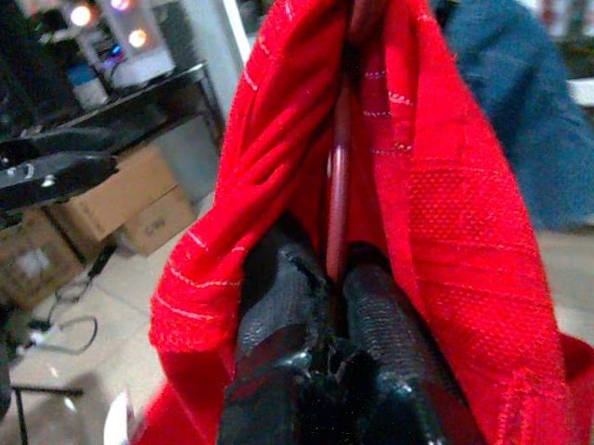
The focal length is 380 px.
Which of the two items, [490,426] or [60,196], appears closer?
[490,426]

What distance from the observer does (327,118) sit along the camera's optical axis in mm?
90

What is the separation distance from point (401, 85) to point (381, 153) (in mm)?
15

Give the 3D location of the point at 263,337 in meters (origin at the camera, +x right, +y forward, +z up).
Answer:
(-0.005, 0.060, -0.019)

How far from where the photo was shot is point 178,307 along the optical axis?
0.241ft

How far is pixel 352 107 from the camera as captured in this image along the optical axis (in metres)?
0.087

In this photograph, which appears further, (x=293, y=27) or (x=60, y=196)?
(x=60, y=196)

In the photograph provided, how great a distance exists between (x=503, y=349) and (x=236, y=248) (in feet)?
0.173

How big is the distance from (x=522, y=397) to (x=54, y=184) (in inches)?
8.27

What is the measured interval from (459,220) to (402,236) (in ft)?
0.039

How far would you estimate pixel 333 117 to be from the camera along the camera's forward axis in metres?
0.089

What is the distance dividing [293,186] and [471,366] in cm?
5.0

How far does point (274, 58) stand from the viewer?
0.265 feet

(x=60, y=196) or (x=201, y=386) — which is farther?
(x=60, y=196)

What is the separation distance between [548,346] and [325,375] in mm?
41

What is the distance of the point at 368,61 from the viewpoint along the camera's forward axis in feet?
0.269

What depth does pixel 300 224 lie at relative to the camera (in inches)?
3.32

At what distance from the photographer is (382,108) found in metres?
0.082

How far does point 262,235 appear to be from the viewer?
7.8 centimetres

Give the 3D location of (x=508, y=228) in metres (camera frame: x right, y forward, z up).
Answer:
(0.040, 0.069, -0.002)

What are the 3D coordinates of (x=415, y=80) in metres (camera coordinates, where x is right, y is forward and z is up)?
(0.024, 0.074, 0.027)
